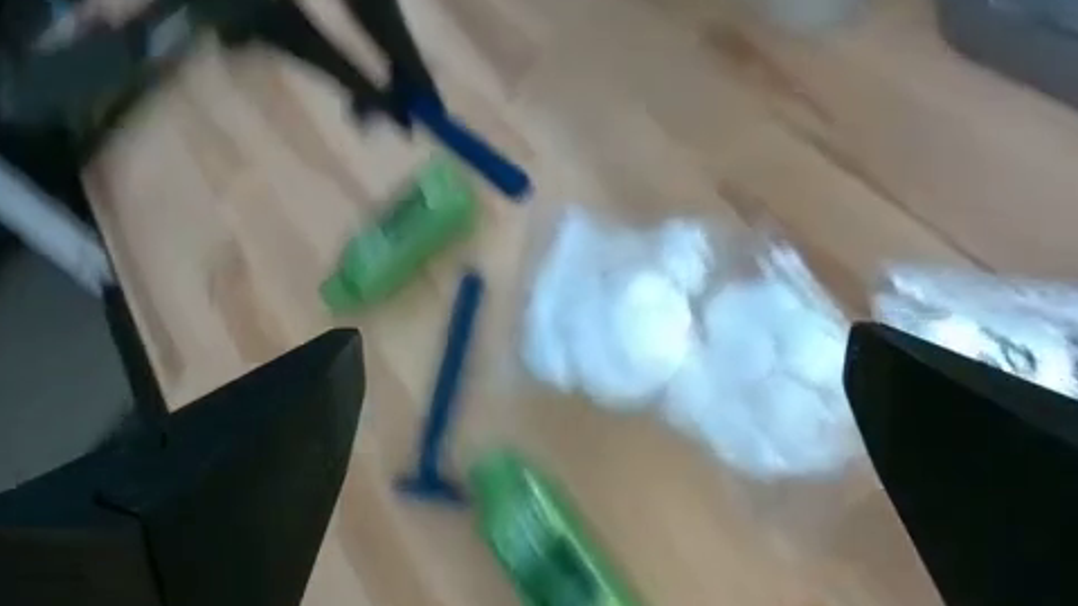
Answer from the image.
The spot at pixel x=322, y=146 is 0.0 cm above the work surface.
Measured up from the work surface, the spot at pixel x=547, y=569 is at 2.6 cm.
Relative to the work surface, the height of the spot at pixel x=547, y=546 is 2.6 cm.
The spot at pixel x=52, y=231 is 3.1 cm above the work surface.
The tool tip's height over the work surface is 20.6 cm.
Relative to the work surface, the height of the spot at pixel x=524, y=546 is 2.7 cm.
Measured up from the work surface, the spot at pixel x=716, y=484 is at 0.0 cm.
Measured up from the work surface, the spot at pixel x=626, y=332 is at 2.9 cm.
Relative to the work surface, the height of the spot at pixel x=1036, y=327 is 1.8 cm.
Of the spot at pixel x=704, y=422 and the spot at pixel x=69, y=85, the spot at pixel x=704, y=422 is lower.
